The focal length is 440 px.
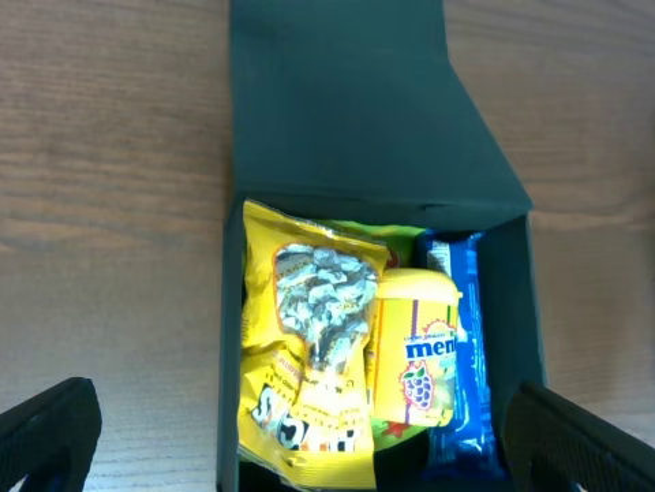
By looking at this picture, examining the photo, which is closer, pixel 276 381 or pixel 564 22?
pixel 276 381

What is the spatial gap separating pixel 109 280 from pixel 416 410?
0.216 meters

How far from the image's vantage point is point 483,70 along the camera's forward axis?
42.7cm

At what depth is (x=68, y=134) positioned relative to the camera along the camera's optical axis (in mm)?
305

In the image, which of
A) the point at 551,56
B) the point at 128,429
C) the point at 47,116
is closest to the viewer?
the point at 128,429

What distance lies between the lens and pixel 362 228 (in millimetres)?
312

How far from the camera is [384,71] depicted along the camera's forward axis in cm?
37.3

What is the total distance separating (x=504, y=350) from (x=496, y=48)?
294 millimetres

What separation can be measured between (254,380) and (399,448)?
0.134 meters

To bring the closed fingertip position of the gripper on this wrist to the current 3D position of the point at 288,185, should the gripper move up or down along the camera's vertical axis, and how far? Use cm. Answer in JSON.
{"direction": "up", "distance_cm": 6.9}

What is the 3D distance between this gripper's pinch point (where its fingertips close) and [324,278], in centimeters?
16.5

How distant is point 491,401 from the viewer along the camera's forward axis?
0.318 m

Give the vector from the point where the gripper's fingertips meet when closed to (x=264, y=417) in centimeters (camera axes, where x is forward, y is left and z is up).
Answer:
(14.5, 2.8, -6.0)

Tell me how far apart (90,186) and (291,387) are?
197mm

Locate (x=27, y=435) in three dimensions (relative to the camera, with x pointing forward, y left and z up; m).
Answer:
(0.069, 0.049, -0.031)

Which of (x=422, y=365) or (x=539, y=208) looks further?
(x=539, y=208)

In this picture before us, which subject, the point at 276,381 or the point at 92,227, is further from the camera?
the point at 92,227

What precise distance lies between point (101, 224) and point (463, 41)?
360 millimetres

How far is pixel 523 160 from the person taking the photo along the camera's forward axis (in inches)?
16.42

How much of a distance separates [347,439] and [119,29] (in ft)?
1.114

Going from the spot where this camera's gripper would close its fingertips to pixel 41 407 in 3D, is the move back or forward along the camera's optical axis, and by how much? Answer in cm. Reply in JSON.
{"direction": "back", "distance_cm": 2.1}

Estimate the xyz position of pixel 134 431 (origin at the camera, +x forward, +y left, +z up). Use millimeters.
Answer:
(279, 126, -121)

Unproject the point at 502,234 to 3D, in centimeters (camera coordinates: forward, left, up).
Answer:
(31.9, -12.2, 0.8)

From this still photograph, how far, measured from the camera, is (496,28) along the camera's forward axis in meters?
0.443

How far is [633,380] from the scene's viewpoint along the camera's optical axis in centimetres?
40.0

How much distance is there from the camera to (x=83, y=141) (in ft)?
1.008

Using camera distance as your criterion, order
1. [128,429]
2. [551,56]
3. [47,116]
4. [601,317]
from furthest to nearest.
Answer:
[551,56] > [601,317] > [47,116] > [128,429]
